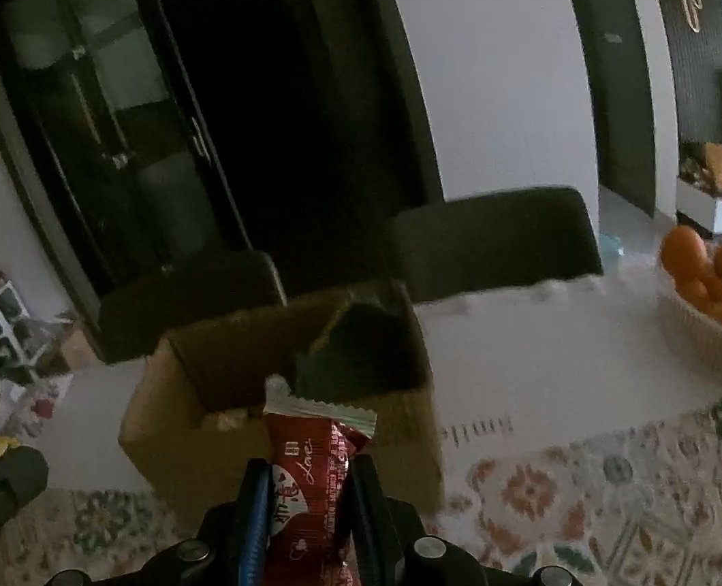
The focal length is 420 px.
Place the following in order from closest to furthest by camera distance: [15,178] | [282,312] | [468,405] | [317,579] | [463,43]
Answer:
1. [317,579]
2. [282,312]
3. [468,405]
4. [463,43]
5. [15,178]

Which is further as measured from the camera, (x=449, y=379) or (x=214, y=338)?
(x=449, y=379)

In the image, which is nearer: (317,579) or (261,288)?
(317,579)

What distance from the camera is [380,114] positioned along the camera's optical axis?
1.411 meters

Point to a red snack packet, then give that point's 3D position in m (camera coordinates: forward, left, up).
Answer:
(311, 484), at (0.102, 0.012, -0.050)

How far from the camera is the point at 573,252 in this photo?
2.139 ft

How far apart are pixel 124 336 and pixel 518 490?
68.7 cm

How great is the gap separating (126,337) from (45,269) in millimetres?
1241

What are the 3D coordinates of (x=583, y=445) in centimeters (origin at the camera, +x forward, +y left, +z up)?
(34.7, -22.0, -13.6)

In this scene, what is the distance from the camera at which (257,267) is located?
2.138ft

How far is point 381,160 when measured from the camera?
1.483m

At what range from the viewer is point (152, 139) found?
136.8 cm

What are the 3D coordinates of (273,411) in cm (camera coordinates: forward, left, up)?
(12.2, 2.6, -3.6)

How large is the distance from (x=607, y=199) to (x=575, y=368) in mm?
3078

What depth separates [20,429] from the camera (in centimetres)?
47.7

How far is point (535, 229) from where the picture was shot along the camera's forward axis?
0.660 metres

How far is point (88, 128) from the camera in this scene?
1.317 meters

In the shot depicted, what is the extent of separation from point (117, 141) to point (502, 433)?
1.623 metres

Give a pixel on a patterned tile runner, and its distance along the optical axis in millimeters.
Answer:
[642, 526], 256 millimeters

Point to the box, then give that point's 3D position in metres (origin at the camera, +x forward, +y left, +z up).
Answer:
(179, 435), at (0.255, 0.123, -0.095)
